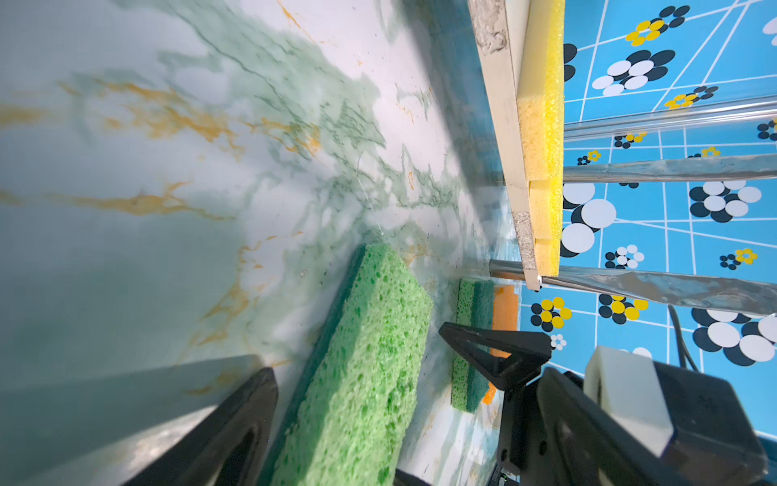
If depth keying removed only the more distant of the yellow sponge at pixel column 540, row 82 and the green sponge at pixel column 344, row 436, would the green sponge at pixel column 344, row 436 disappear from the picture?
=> no
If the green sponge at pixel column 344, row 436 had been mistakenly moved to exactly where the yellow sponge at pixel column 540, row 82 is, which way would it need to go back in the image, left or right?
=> left
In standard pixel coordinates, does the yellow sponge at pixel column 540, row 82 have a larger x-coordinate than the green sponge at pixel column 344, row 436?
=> yes
